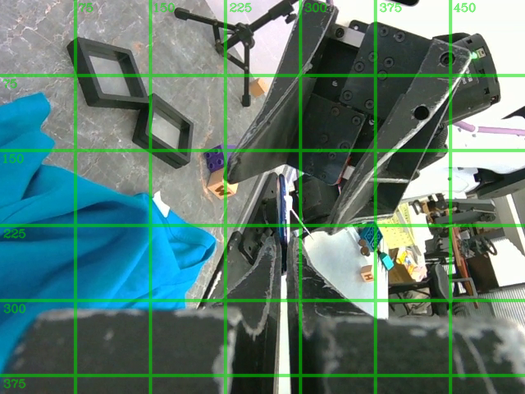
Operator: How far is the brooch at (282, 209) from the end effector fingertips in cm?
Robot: 1.7 centimeters
